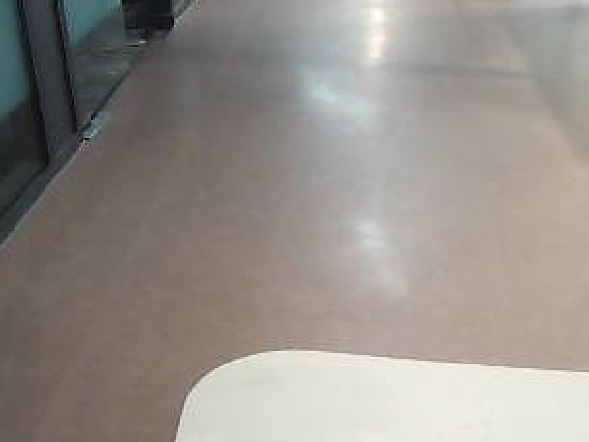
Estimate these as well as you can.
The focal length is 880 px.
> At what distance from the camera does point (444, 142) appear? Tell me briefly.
Point (444, 142) lies at roughly 2948 mm from the camera.
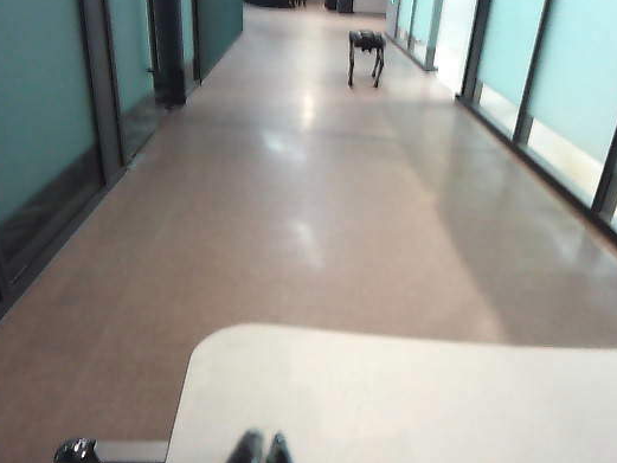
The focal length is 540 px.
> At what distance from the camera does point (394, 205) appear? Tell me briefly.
Point (394, 205) lies at roughly 2696 mm from the camera.
